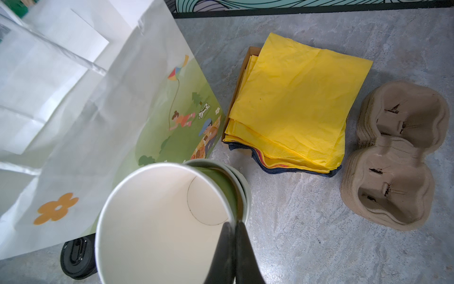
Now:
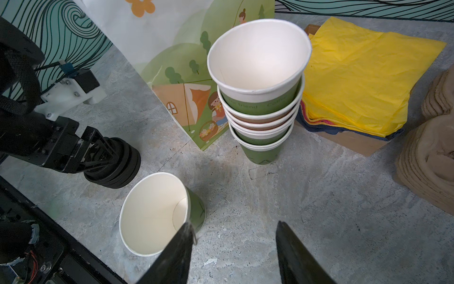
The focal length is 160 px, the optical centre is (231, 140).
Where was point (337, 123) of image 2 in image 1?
[291, 165]
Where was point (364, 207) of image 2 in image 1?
[321, 222]
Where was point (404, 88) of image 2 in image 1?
[341, 115]
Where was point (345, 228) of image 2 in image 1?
[310, 244]
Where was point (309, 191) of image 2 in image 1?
[278, 220]
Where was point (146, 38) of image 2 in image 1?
[80, 218]
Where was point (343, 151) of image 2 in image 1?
[301, 175]
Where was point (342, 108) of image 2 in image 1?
[293, 144]
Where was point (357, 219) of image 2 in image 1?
[318, 234]
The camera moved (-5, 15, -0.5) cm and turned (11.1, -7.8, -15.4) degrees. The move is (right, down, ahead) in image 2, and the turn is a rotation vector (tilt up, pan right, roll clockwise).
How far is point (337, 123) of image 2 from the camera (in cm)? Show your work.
Same point in image 1: (291, 165)
Lens distortion: small
Without the rotation = (291, 165) rotated by (-11.1, 7.8, 15.4) degrees = (307, 221)
Shift in y = 221 - 123 = 98 px
Pixels from centre = 221 - 140 = 81 px
Depth = (focal length · move down - pixels from centre · move ahead) / shift = (160 · 15 - 81 · (-0.5)) / 98 = (2400 - (-40.5)) / 98 = 2440.5 / 98 = 24.9 cm
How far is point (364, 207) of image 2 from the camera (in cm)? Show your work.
Same point in image 1: (321, 222)
Lens distortion: small, but non-square pixels can throw off triangulation
Depth by eye ≈ 25.3 cm
